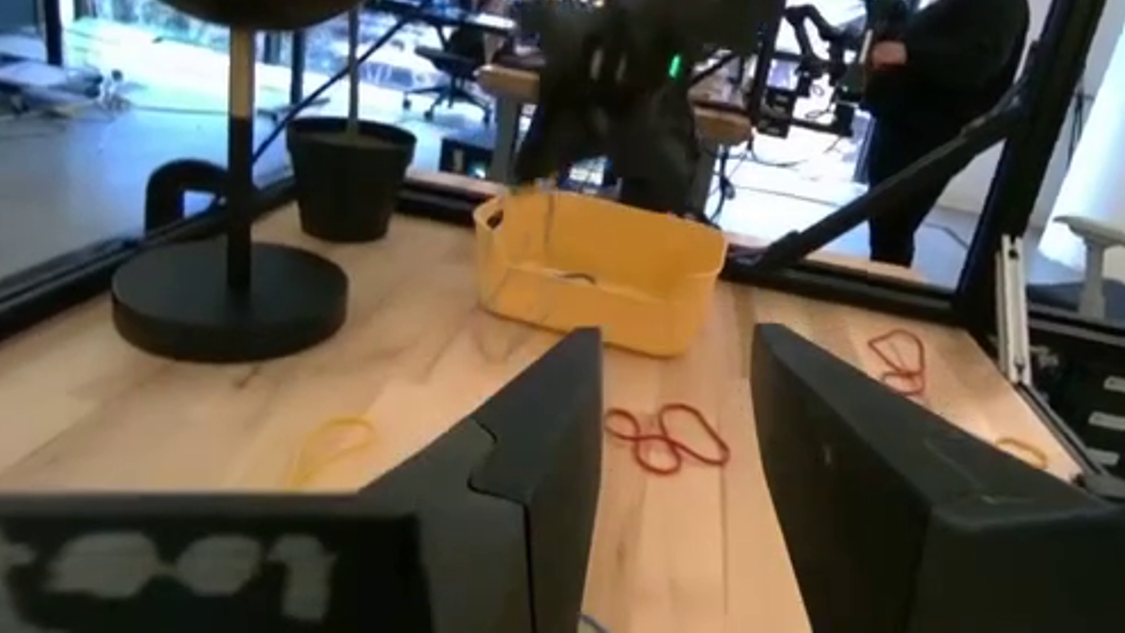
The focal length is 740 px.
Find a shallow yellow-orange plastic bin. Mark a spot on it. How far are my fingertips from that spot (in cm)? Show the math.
Where the fingertips would meet: pixel (686, 360), depth ≈ 11.0 cm
Shallow yellow-orange plastic bin: pixel (590, 260), depth ≈ 71.3 cm
Forward = object depth - fingertip depth = 71.3 - 11.0 = 60.3 cm
Right of the fingertips ≈ -3.6 cm
Down from the fingertips ≈ 0.9 cm
Straight-line distance = √(forward² + right² + down²) = √(60.3² + (-3.6)² + 0.9²) = 60.4 cm
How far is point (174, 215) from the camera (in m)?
0.691
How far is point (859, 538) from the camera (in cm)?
7.2
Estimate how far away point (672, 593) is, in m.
0.358
